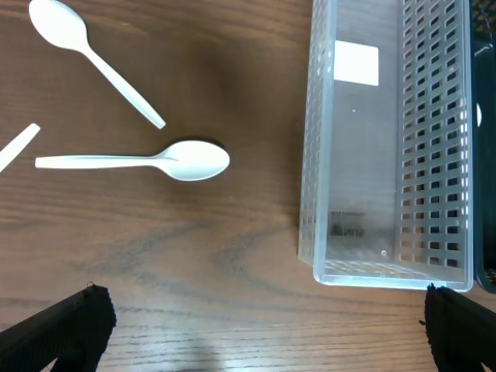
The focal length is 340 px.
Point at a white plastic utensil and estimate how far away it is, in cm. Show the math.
Position in the image: (192, 160)
Edges: (36, 160), (228, 160)
Size in pixels = 228 - 36 = 192 px
True size ≈ 16.7 cm
Distance from the camera = focal length · true size / size in pixels = 340 · 16.7 / 192 = 29.6 cm
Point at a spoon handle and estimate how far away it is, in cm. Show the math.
Position in the image: (123, 87)
Edges: (86, 49), (163, 126)
Size in pixels = √((163 - 86)² + (126 - 49)²) = 109 px
True size ≈ 10.0 cm
Distance from the camera = focal length · true size / size in pixels = 340 · 10.0 / 109 = 31.2 cm
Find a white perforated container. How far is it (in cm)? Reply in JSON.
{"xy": [384, 223], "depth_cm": 34.5}
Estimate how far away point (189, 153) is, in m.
0.309
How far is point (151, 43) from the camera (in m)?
0.323
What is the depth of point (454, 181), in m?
0.281
